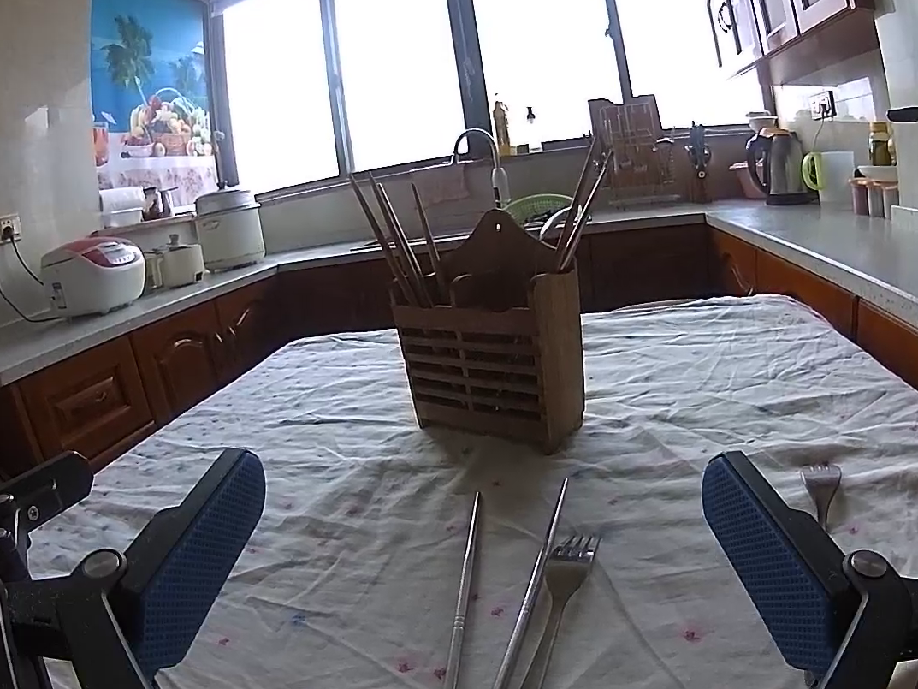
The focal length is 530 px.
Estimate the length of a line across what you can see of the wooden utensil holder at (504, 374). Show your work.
True size: about 15.4 cm
Opposite edges: (408, 378), (582, 359)
Apparent size = sqrt((582 - 408)^2 + (378 - 359)^2) = 175 px
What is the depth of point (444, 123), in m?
2.30
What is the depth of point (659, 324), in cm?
65.4
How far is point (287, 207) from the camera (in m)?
2.35
